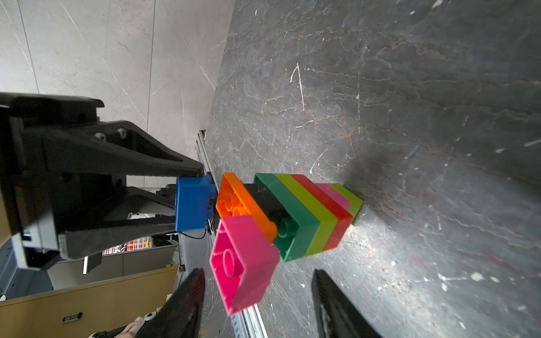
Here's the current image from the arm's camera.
Prompt: Which is nearer to the fingers' tips: the orange brick near (243, 202) or the pink square brick near (243, 264)?
Response: the pink square brick

Prompt: By how much, and which way, is the blue square brick near (192, 204) off to the side of the gripper?
Response: left by 47 mm

Prompt: Is the blue square brick near (192, 204) beyond where the jaws end up after a 60 mm advance along their pointing direction?
Response: nope

